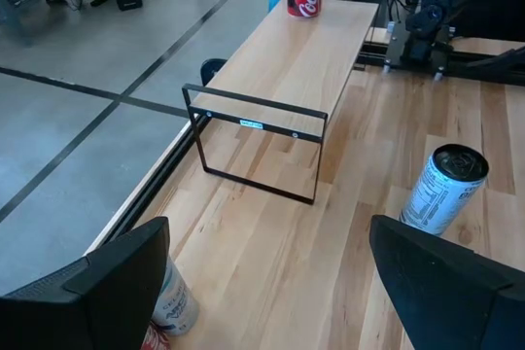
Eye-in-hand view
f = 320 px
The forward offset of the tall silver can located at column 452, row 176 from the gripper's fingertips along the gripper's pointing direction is 21.2 centimetres.
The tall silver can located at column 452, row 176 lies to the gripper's right.
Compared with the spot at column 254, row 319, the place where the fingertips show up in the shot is higher.
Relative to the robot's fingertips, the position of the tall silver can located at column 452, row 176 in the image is higher.
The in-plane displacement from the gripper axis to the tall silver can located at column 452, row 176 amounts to 20.9 centimetres to the right and 5.5 centimetres down.
